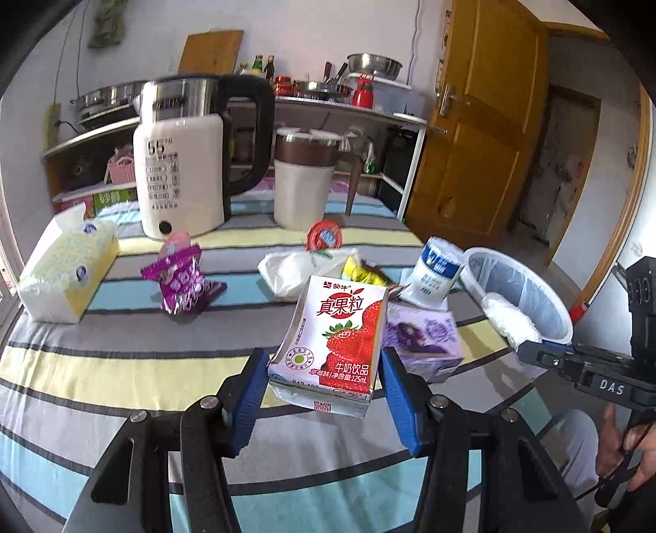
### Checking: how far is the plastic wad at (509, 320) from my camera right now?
24.5 cm from the camera.

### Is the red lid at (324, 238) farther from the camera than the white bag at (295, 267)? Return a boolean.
True

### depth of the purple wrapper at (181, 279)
Maybe 19.1 cm.

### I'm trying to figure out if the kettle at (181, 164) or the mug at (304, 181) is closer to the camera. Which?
The closer one is the kettle.

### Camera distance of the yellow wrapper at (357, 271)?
The yellow wrapper at (357, 271) sits about 21.2 cm away.

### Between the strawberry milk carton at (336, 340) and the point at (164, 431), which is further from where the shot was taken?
The strawberry milk carton at (336, 340) is farther.

